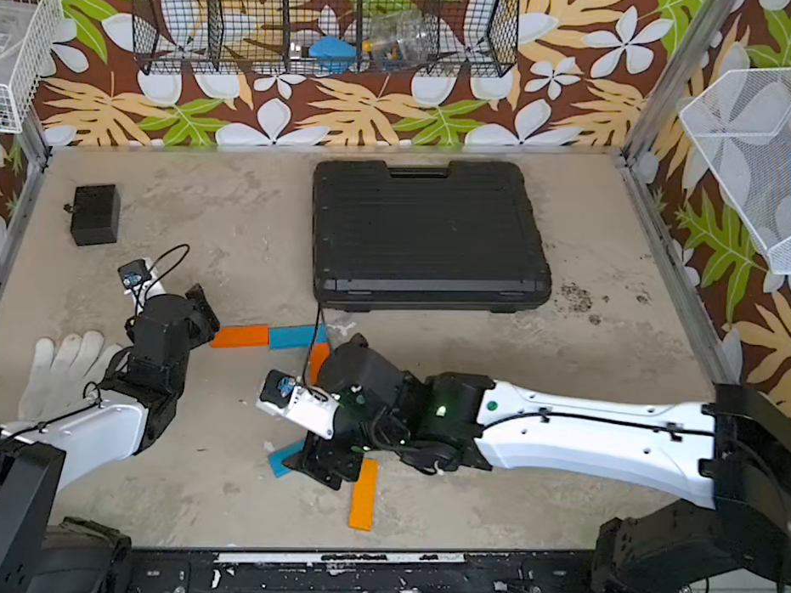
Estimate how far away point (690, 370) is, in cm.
95.4
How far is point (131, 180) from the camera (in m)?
1.191
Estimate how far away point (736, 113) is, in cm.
98.8
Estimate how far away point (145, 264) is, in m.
0.816
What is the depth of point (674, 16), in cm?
104.4
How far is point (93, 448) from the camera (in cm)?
56.4
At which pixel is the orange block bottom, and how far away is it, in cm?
(361, 513), 81.3 cm
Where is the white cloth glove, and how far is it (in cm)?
(58, 375), 92.7 cm
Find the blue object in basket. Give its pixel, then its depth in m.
(334, 53), 0.964 m
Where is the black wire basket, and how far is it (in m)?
(233, 4), 0.981 m
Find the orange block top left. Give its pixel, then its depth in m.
(239, 336), 0.985 m
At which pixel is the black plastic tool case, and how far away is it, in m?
(461, 234), 1.008 m
